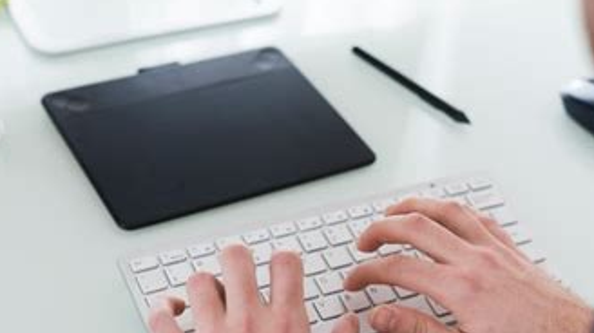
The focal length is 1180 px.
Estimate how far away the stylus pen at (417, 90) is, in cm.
108.2
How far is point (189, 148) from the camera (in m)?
1.000
